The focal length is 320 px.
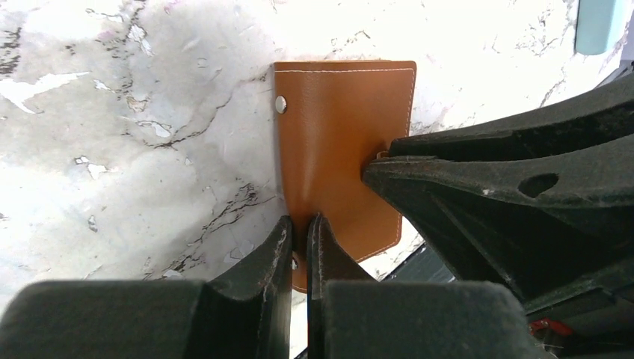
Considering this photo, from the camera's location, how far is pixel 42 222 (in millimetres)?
97

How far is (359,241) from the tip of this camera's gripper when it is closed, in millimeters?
35

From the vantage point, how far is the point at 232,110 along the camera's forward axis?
0.405 feet

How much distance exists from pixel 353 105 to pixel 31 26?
10.6 cm

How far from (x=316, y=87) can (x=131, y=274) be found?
0.324 feet

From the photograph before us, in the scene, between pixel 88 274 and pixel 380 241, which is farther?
pixel 380 241

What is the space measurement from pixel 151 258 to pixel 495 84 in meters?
0.26

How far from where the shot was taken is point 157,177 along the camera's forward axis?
0.11m

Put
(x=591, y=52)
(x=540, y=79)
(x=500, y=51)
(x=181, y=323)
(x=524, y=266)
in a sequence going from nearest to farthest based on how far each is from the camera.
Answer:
(x=181, y=323) < (x=524, y=266) < (x=500, y=51) < (x=540, y=79) < (x=591, y=52)

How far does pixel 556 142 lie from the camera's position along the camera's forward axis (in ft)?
0.33

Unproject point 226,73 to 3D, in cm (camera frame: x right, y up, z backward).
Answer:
(-3.4, 4.0, -11.8)

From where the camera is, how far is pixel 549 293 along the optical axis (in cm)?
9.4

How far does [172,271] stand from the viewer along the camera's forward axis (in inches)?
5.03

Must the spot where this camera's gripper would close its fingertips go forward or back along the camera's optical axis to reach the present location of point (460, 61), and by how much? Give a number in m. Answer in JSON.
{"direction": "forward", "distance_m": 0.061}

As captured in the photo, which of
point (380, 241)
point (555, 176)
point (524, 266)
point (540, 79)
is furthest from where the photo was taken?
point (540, 79)

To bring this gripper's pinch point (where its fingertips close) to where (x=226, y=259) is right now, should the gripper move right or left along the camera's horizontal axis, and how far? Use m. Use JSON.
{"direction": "left", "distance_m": 0.034}

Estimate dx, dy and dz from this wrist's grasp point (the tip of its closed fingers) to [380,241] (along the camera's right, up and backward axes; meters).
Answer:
(0.040, -0.013, -0.029)

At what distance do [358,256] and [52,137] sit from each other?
0.14 meters

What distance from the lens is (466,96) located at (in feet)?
0.74

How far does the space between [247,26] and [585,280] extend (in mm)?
130

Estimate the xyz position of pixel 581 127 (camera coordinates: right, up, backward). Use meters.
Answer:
(0.077, 0.017, -0.095)

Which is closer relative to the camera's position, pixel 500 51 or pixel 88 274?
pixel 88 274

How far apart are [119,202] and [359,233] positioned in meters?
0.11

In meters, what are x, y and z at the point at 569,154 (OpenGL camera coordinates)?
(0.065, 0.008, -0.084)

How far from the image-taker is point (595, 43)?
0.32 m

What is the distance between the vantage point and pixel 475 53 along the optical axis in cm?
21.8
